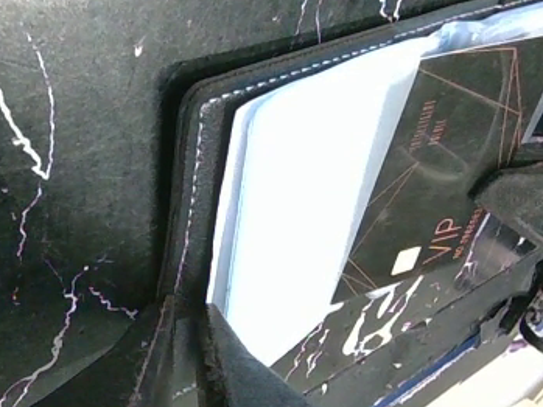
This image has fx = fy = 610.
Q: Estimate the true distance between point (475, 165) and point (0, 278). Use a full sentence.
A: A string stretched from point (475, 165) to point (0, 278) would measure 0.141 m.
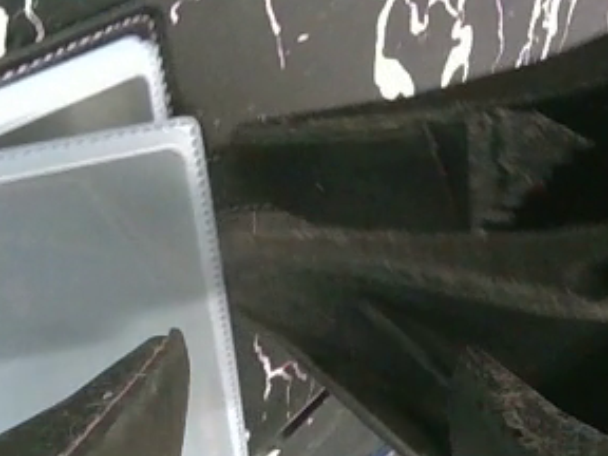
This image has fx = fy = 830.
Q: Estimate the true distance between point (520, 85) and point (258, 353). Use a full sentence.
A: A string stretched from point (520, 85) to point (258, 353) would measure 0.127 m.
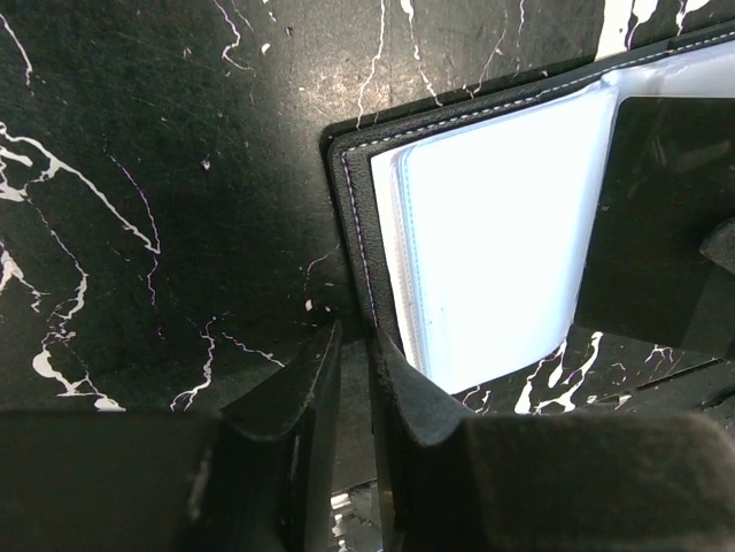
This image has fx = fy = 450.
Q: Estimate the true distance between point (611, 211) and point (416, 77). Use a full sentence.
A: A string stretched from point (611, 211) to point (416, 77) would measure 0.076 m.
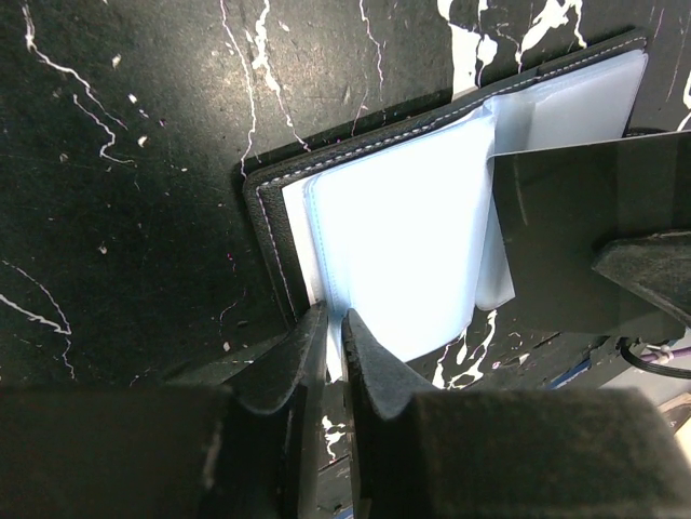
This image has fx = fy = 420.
Q: Estimate the true distance between point (588, 490) and point (247, 109). Use a full sentence.
A: A string stretched from point (588, 490) to point (247, 109) would measure 0.098 m.
